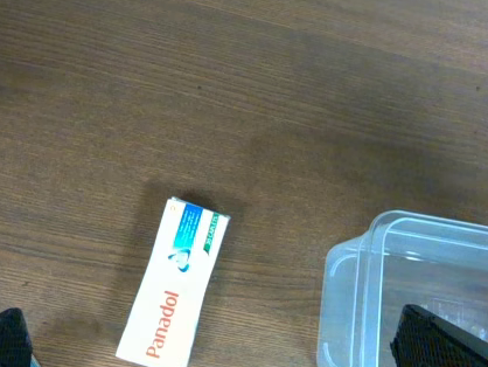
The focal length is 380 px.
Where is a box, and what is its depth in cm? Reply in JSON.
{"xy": [157, 343], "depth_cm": 27.1}
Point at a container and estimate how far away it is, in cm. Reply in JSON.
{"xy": [452, 267], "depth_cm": 34.6}
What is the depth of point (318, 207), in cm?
34.3
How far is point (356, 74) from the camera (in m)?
0.387
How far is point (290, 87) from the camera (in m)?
0.371
